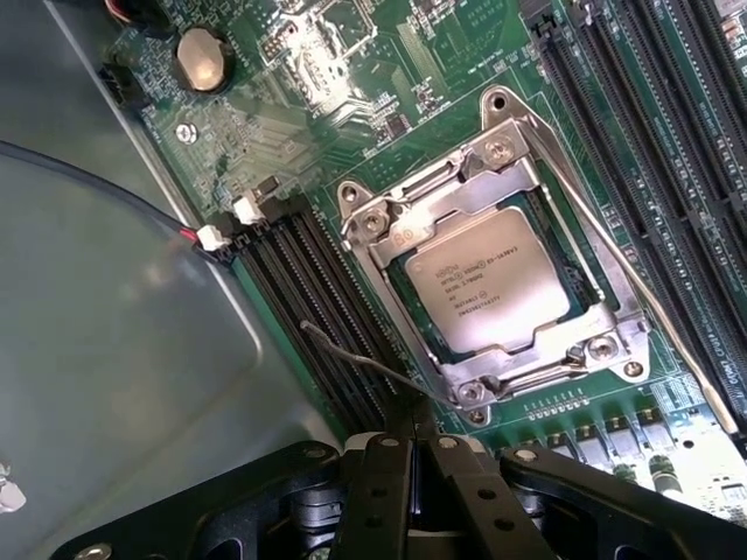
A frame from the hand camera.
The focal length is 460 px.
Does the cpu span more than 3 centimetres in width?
yes
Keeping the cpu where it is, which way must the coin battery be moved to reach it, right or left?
right
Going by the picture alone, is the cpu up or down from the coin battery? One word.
down
